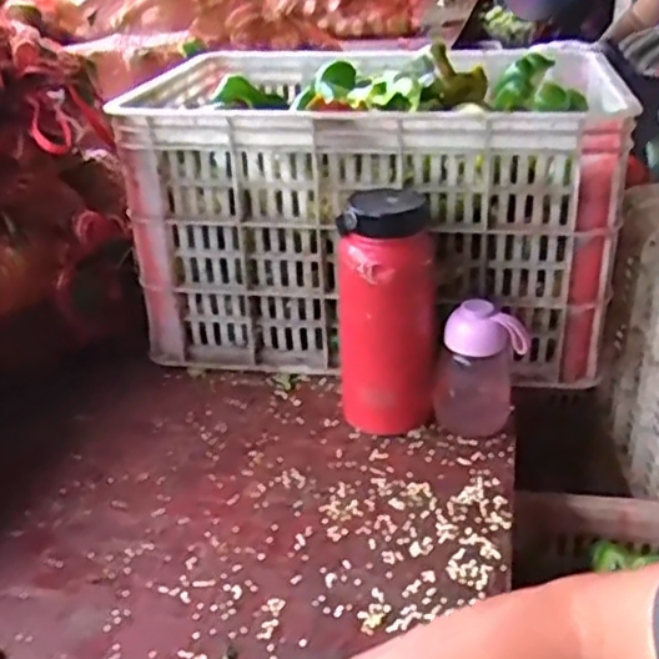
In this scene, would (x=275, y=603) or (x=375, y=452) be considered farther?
(x=375, y=452)

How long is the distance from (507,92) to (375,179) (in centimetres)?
23.1

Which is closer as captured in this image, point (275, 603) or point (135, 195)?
point (275, 603)

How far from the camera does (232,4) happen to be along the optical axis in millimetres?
1942

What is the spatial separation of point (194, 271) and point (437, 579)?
1.325 ft

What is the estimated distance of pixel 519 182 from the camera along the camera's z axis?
2.436 ft

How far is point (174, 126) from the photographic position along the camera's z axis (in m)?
0.77

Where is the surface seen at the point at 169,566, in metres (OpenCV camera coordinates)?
(-0.126, 0.186, 0.639)

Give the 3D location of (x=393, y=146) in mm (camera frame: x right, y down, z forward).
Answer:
(60, -169, 739)

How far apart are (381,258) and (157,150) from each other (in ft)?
0.84

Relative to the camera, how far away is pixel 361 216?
68.5cm

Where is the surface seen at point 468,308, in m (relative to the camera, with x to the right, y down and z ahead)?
(0.128, -0.019, 0.737)

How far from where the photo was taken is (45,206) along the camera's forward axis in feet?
2.70

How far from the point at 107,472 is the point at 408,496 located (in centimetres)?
27.8

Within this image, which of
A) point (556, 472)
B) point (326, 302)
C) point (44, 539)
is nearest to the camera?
point (44, 539)

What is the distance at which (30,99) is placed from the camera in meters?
0.74

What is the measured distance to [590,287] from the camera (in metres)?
0.78

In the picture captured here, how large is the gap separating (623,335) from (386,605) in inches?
19.65

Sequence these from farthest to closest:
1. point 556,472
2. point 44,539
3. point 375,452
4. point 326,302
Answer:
point 556,472 > point 326,302 > point 375,452 > point 44,539

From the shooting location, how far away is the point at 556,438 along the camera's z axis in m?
1.20

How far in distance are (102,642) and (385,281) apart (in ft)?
1.16

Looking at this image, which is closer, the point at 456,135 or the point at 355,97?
the point at 456,135

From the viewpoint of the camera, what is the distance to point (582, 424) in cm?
113.9
